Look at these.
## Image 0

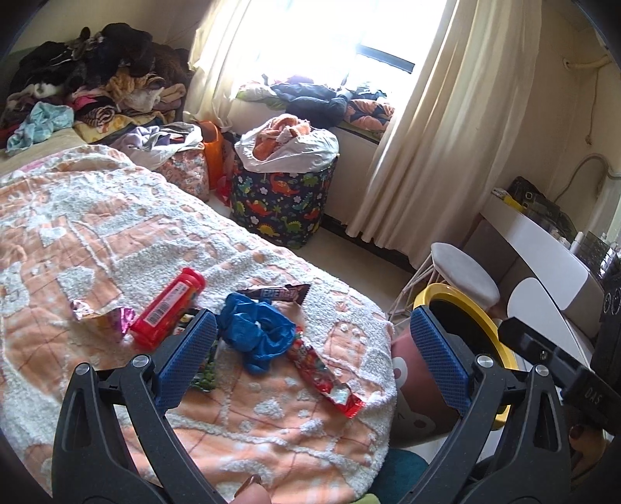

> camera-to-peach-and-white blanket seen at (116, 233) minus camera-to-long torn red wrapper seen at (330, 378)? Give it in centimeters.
~4.8 centimeters.
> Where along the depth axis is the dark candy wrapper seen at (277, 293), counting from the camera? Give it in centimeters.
~25.3 centimeters.
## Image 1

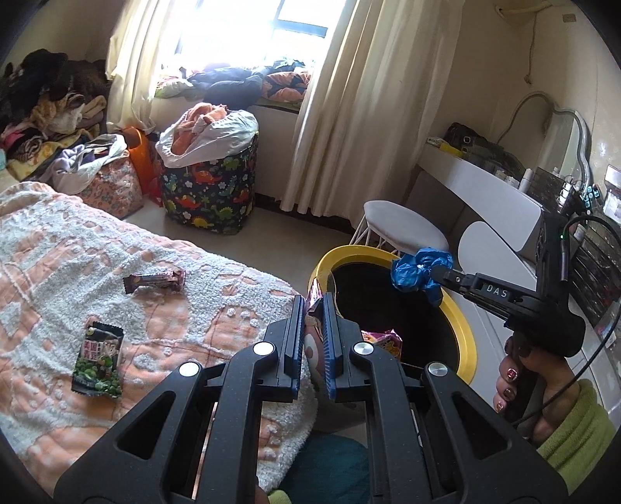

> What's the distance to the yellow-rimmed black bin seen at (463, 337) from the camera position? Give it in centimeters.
~29.0 centimeters.
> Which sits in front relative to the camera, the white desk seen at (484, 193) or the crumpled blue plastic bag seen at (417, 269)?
The crumpled blue plastic bag.
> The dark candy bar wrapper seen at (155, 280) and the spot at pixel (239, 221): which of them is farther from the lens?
The spot at pixel (239, 221).
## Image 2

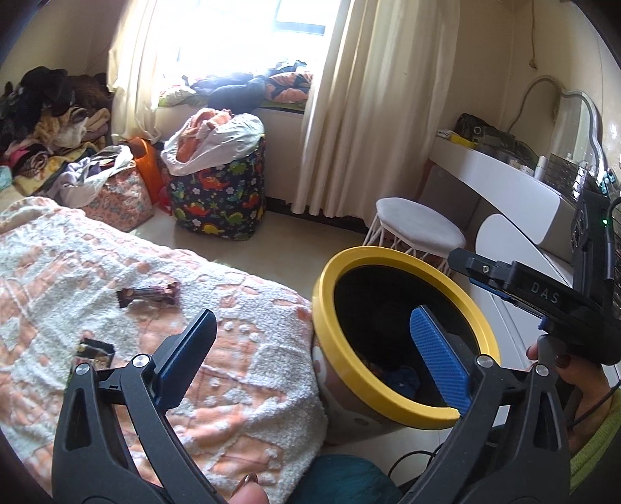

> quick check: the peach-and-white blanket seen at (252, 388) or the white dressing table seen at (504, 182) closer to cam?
The peach-and-white blanket.
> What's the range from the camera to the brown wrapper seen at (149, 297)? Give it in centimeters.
~21.5 centimeters.
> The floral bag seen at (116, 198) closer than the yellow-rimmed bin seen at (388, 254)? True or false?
False.
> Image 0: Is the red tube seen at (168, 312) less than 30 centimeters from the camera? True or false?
True.
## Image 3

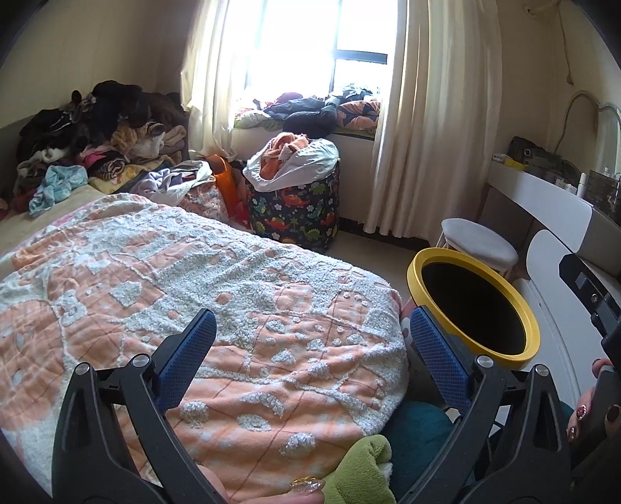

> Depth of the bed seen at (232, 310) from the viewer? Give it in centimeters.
~27.4 centimeters.
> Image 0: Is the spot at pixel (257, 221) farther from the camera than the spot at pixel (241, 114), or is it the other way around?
The spot at pixel (241, 114).
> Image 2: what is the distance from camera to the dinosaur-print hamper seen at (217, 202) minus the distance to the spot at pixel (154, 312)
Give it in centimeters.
~79.6 centimeters.
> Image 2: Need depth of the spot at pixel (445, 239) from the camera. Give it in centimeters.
~67.1 centimeters.
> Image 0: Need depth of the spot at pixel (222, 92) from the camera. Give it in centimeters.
~123.9 centimeters.
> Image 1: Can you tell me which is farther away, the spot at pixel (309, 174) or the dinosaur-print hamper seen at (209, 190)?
The spot at pixel (309, 174).
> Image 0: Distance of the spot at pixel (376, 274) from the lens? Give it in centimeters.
~132.9 centimeters.
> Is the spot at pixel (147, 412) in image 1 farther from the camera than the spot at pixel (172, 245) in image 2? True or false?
False.
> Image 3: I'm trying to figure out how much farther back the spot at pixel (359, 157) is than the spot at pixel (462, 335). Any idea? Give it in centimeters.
~112.0 centimeters.
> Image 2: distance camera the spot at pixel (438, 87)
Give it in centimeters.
~86.0 centimeters.
